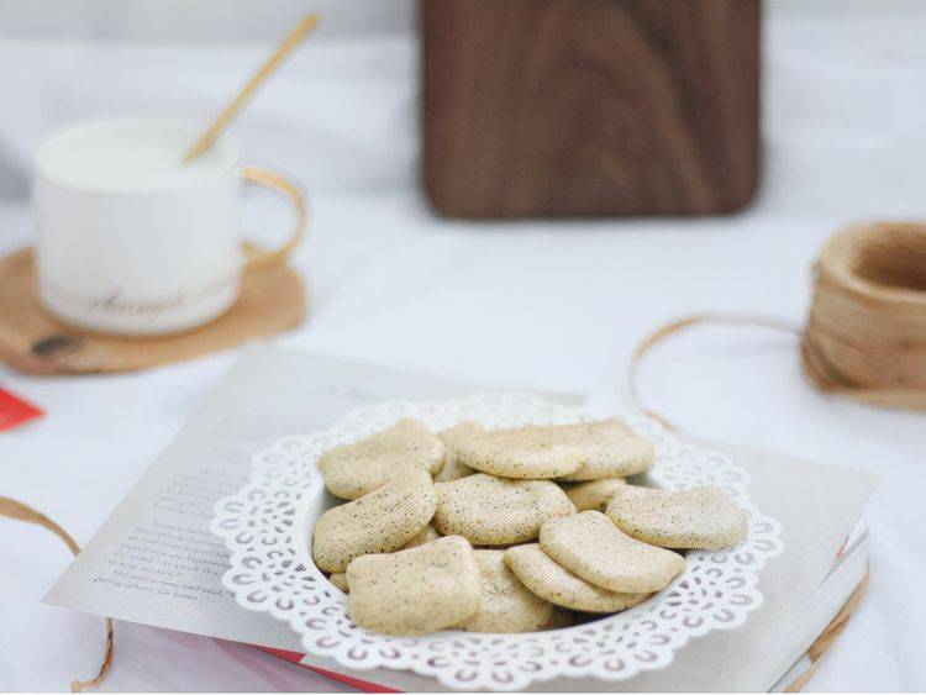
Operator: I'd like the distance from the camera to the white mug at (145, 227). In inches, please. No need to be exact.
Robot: 30 in
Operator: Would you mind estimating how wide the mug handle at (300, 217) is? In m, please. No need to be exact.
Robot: 0.03 m
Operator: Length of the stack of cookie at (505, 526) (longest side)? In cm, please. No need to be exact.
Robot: 14 cm
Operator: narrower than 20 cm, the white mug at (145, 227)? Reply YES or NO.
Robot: YES
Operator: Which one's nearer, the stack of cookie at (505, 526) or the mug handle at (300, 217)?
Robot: the stack of cookie
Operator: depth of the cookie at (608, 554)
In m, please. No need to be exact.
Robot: 0.61 m
